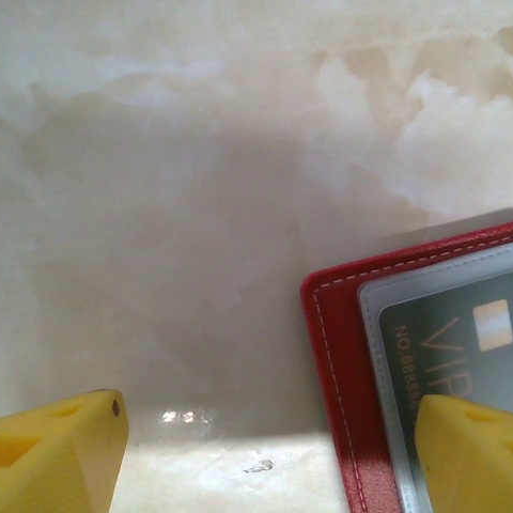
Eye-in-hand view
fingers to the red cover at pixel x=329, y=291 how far About 30 millimetres.
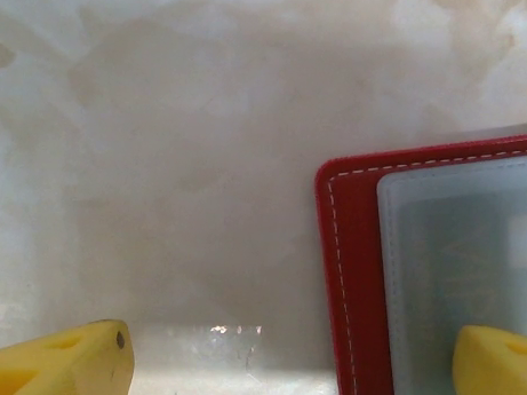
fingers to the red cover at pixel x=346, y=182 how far About 36 millimetres.
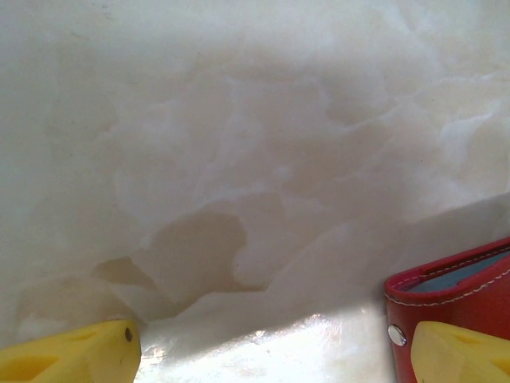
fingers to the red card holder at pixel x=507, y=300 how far About 71 millimetres.
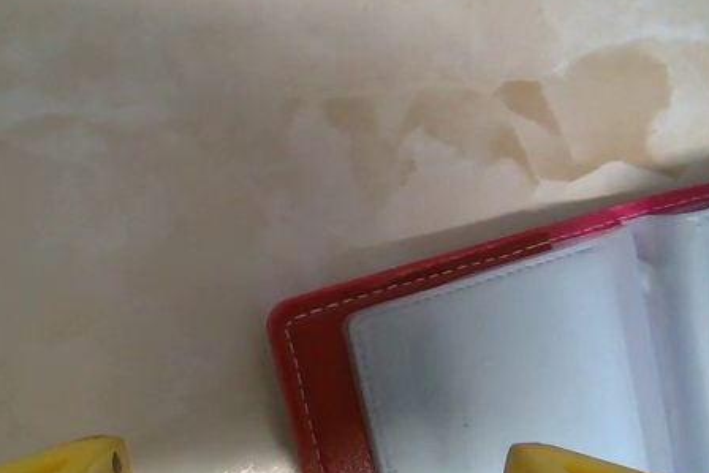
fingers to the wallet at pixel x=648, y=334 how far About 85 millimetres.
